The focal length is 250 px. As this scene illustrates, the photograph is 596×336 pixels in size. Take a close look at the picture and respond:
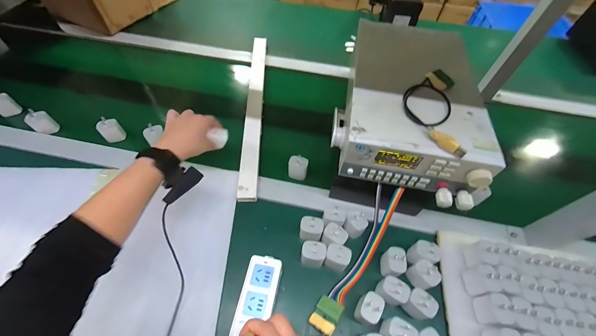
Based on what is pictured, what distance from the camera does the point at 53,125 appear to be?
60.9 centimetres

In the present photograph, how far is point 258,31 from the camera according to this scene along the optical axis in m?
1.183

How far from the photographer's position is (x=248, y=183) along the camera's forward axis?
52.7 centimetres

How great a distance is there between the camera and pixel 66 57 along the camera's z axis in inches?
33.84

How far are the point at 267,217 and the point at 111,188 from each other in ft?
0.842

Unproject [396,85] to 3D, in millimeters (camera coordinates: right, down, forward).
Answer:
(188, -156, 481)

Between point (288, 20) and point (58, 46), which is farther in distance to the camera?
point (288, 20)

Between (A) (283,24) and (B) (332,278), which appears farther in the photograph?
(A) (283,24)

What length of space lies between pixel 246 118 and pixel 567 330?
67.5 cm

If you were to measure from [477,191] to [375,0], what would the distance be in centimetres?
66.7

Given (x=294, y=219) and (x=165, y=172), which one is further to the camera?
(x=294, y=219)

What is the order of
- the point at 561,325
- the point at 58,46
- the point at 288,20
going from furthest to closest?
the point at 288,20 > the point at 58,46 > the point at 561,325

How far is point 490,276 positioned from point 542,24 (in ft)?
1.900

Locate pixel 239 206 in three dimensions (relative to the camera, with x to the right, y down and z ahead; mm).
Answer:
(-117, 77, 509)

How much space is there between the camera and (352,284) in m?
0.439

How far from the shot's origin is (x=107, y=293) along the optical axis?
407 mm

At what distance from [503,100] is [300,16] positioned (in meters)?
0.898

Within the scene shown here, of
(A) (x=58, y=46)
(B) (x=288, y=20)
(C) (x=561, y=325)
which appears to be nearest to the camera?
(C) (x=561, y=325)

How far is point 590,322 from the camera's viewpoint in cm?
35.9

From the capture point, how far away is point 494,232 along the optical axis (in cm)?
49.7

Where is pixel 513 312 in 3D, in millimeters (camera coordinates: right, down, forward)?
(314, 210, 369)

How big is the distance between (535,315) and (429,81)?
383 millimetres

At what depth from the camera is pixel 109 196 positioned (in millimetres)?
337
